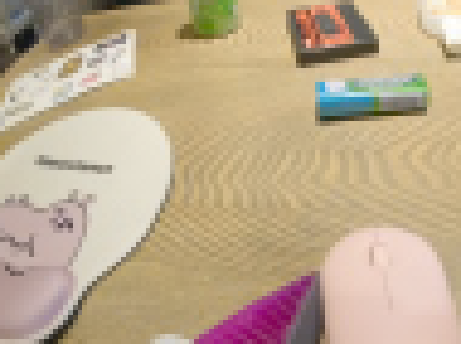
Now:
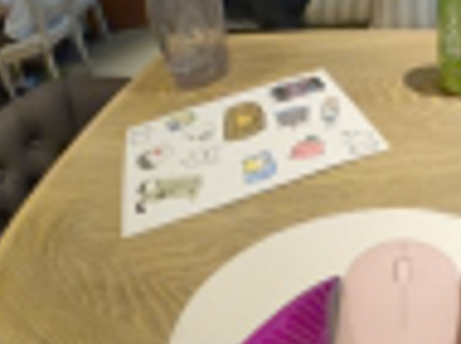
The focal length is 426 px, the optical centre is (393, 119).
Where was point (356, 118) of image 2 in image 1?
[128, 58]
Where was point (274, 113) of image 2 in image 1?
[88, 60]
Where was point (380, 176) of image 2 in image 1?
[116, 91]
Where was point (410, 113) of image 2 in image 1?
[163, 52]
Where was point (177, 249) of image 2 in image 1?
[6, 139]
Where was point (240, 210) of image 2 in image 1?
[41, 116]
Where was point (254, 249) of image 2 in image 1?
[35, 133]
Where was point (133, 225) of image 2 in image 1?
out of view
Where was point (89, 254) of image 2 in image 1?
out of view
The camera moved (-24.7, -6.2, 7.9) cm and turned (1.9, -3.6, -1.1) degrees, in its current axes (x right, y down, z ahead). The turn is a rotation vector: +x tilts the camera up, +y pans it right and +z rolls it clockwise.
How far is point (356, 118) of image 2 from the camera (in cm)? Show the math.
Match in image 1: (128, 58)
Lens distortion: too large to triangulate
Depth by eye ≈ 36.0 cm
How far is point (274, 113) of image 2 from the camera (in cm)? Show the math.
Match in image 1: (88, 60)
Lens distortion: too large to triangulate
Depth by eye ≈ 37.3 cm
